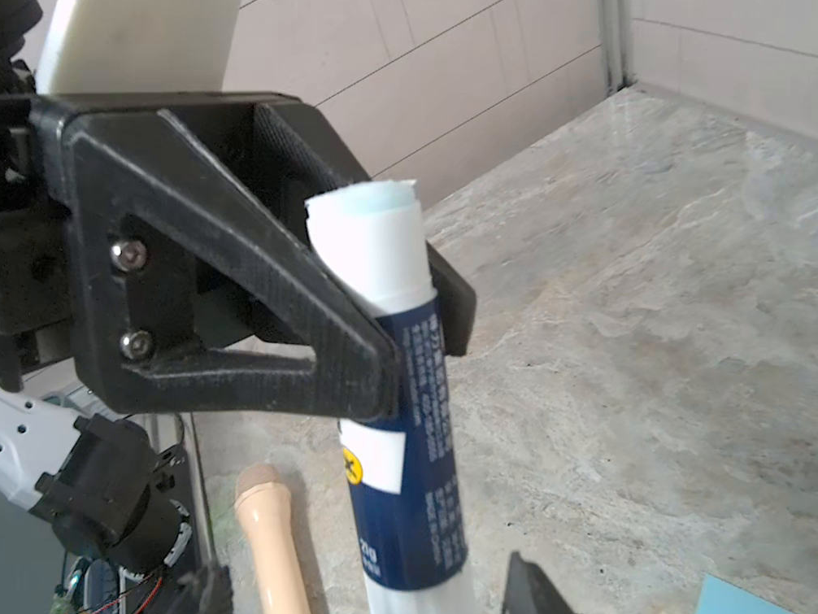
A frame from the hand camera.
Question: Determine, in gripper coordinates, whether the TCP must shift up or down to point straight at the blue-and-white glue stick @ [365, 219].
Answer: up

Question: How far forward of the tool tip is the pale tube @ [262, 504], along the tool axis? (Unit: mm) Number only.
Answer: 279

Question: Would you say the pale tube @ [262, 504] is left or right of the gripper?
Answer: left

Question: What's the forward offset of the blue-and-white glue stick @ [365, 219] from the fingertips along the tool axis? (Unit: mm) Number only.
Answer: 30

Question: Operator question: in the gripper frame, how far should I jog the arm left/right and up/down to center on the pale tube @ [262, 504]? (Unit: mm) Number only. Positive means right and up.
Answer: (-86, -280)

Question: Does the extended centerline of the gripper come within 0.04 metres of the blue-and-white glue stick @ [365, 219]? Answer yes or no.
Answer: No

